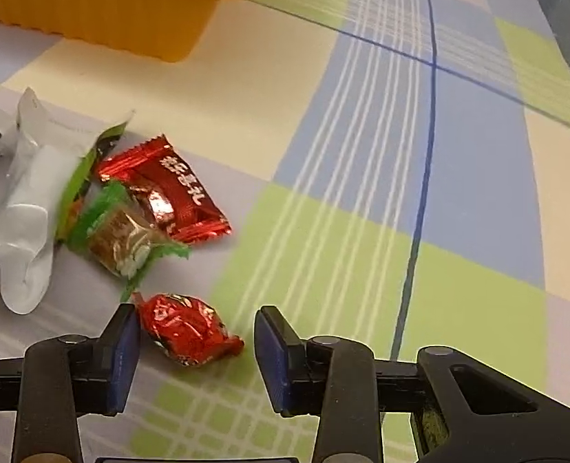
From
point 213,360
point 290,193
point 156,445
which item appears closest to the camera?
point 156,445

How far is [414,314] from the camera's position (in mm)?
204

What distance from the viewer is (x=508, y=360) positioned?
20.1 centimetres

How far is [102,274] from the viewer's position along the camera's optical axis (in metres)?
0.177

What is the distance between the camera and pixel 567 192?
29.4cm

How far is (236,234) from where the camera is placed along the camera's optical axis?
0.677 feet

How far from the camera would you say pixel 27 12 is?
244mm

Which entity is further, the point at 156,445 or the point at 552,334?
the point at 552,334

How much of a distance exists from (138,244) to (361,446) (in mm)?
120

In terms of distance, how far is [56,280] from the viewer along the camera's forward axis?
170mm

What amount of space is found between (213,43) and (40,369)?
255mm

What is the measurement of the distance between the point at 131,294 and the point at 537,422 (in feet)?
0.463

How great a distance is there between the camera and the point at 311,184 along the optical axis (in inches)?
9.31

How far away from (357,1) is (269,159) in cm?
22.1

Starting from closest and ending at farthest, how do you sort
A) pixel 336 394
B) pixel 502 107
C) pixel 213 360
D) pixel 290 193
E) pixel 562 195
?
pixel 336 394
pixel 213 360
pixel 290 193
pixel 562 195
pixel 502 107

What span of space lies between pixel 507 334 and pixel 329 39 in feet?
0.729

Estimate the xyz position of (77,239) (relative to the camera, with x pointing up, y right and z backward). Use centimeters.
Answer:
(-0.3, -7.2, -17.1)

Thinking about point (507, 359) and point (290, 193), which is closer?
point (507, 359)

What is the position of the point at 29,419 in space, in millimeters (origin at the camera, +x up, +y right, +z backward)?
(-28, -35, -64)

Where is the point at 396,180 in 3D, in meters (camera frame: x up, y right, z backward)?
(0.025, 0.056, -0.254)

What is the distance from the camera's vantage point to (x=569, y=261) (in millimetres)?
253

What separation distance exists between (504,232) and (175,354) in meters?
0.182

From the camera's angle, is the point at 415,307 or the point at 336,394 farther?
the point at 415,307
